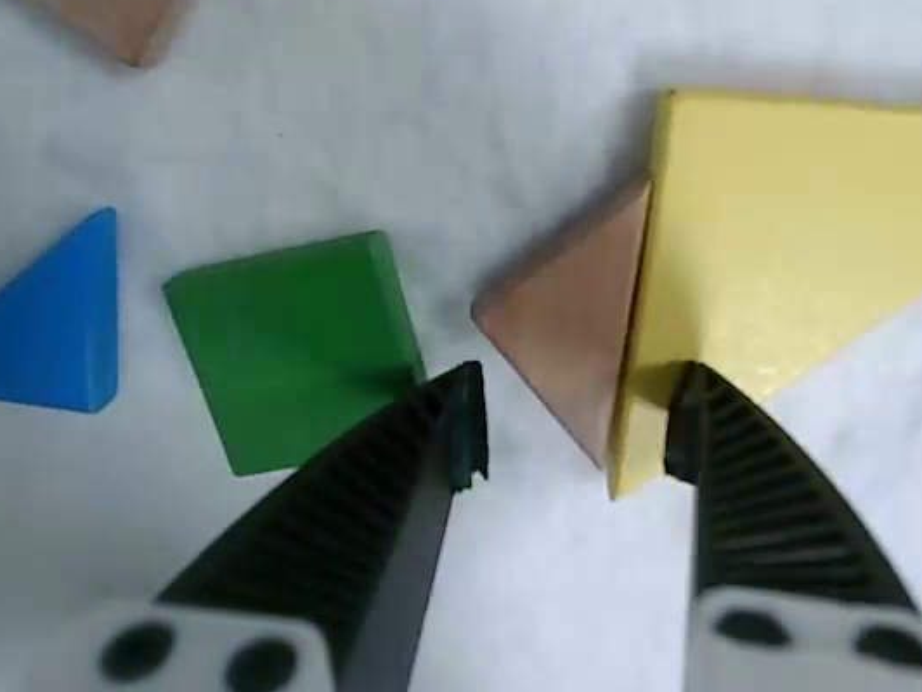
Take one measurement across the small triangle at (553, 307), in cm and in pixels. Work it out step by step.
Physical size ≈ 2.4 cm
Edge pixels: (479, 296), (629, 320)
Apparent size = √((629 - 479)² + (320 - 296)²) = 152 px
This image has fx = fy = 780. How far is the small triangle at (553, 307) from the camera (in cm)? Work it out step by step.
Depth = focal length × physical size / apparent size = 780 × 2.4 / 152 = 12.3 cm
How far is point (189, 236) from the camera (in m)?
0.12
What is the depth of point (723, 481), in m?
0.10
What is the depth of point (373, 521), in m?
0.09
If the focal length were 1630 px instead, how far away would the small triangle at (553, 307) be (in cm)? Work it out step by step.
Depth = focal length × physical size / apparent size = 1630 × 2.4 / 152 = 25.7 cm
